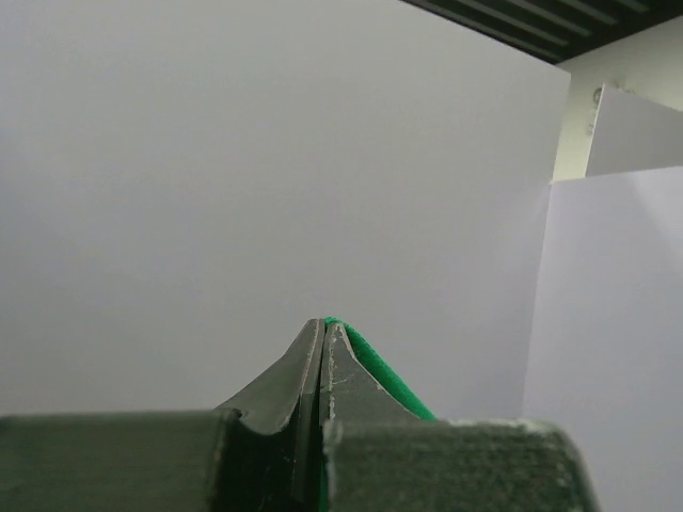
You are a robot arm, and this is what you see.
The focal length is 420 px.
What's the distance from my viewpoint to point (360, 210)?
About 33.1 inches.
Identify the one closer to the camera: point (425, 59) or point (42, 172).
Point (42, 172).
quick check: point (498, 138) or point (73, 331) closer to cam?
Point (73, 331).
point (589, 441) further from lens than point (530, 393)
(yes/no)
No.
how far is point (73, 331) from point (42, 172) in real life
About 9.8 inches.
